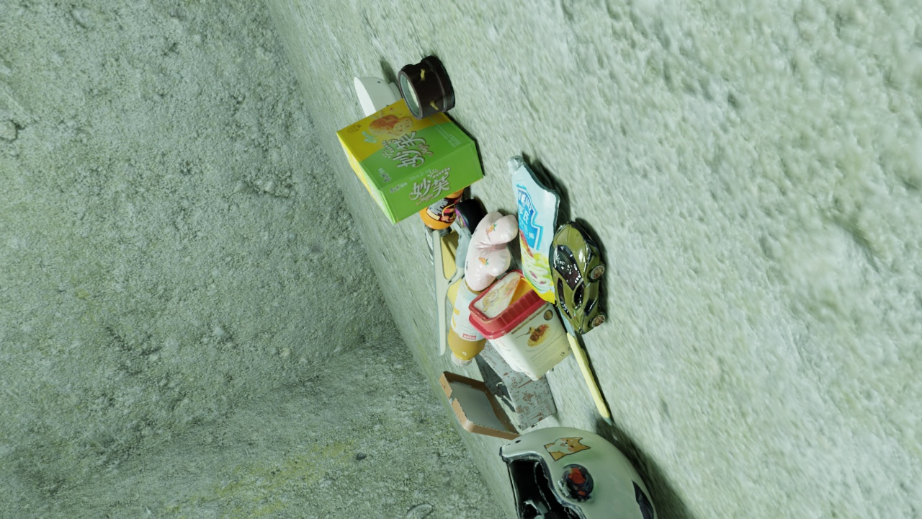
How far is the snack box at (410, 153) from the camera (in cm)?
101.5
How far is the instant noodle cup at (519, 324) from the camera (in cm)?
95.3
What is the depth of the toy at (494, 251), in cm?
95.5
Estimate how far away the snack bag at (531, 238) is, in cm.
82.1
